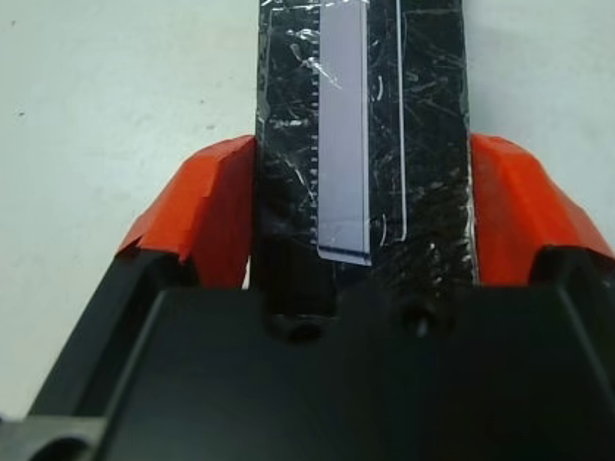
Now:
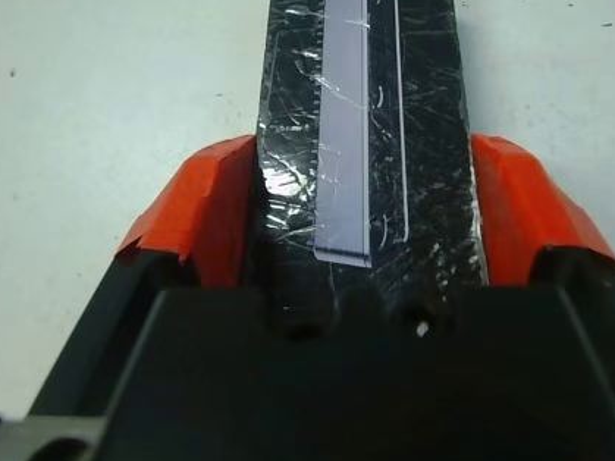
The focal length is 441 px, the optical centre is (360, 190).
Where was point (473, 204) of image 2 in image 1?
moved
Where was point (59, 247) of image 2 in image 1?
[151, 67]
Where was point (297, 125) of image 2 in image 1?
moved
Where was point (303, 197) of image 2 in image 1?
moved
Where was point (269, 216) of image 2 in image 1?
moved
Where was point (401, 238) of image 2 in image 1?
moved
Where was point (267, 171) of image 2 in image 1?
moved
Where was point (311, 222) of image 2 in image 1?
moved
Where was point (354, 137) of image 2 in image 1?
moved
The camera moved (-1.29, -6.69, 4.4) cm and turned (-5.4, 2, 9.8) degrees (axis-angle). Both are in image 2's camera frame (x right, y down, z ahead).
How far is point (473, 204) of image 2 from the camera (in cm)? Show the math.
Same point in image 1: it moved, so can't triangulate
Depth ~ 10.8 cm
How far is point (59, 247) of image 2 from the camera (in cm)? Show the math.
Same point in image 1: (151, 67)
Lens distortion: small
With the camera's turn undone = (151, 67) rotated by (5.4, -2, -9.8) degrees = (103, 59)
Shift in y = 59 - 247 = -188 px
Pixels from centre = 59 - 190 = -131 px
Depth = (focal length * move down - pixels from centre * move ahead) / shift = (441 * (-6.69) - (-131) * 4.4) / (-188) = (-2950.29 - (-576.4)) / (-188) = -2373.89 / (-188) = 12.6 cm
